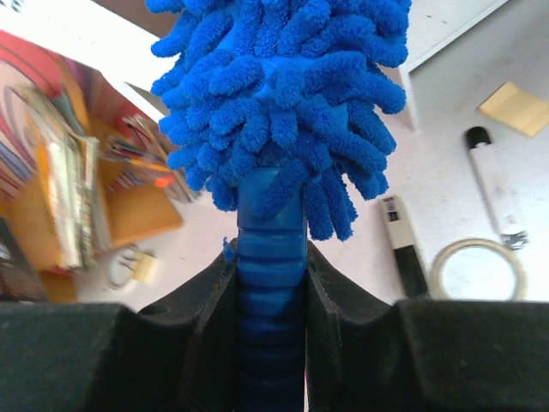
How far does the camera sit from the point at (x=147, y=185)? 718 mm
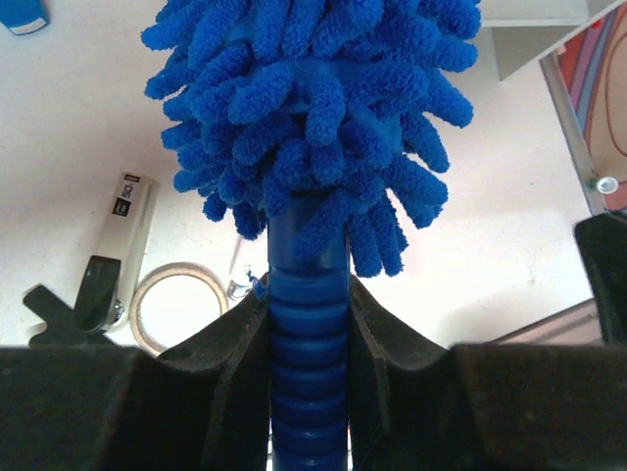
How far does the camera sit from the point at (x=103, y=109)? 380 mm
